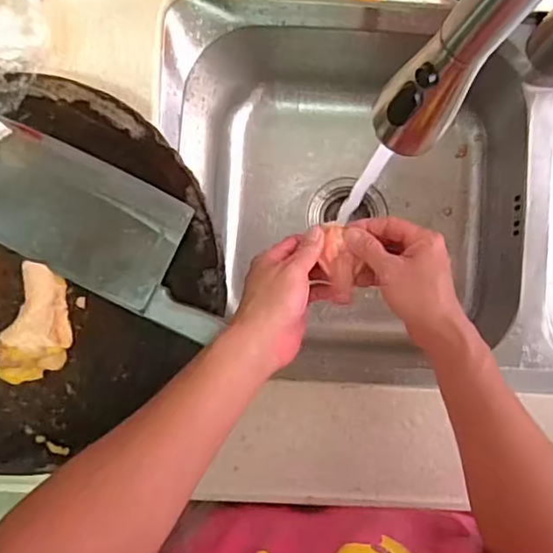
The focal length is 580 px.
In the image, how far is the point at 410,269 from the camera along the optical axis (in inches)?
18.81

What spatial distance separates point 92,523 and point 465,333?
295mm

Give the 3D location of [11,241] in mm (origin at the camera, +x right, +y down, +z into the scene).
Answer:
(-239, -32, 574)

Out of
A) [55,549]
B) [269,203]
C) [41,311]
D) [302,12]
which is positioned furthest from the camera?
[269,203]

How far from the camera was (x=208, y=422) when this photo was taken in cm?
42.6

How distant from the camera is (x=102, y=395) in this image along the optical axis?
558mm

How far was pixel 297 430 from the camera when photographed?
58.0cm

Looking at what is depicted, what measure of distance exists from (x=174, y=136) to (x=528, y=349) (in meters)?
0.44

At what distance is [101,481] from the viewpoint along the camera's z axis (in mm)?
381

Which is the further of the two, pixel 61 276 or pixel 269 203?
pixel 269 203

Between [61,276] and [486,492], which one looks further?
[61,276]

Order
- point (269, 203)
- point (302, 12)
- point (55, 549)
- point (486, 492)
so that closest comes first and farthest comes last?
point (55, 549), point (486, 492), point (302, 12), point (269, 203)

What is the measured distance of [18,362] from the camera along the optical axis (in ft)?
1.81

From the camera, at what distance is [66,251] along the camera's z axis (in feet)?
1.87

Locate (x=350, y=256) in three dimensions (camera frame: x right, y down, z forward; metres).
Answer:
(0.071, -0.018, 0.528)

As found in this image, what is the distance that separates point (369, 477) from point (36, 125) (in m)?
0.46

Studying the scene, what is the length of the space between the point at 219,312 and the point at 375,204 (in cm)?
35.2

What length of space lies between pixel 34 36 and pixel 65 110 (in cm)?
7.6

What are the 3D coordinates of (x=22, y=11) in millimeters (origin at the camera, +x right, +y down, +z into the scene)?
(-222, -236, 559)

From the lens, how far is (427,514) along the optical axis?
20.19 inches

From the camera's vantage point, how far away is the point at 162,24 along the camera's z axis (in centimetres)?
61.2

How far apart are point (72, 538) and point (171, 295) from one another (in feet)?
0.77

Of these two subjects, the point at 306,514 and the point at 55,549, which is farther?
the point at 306,514
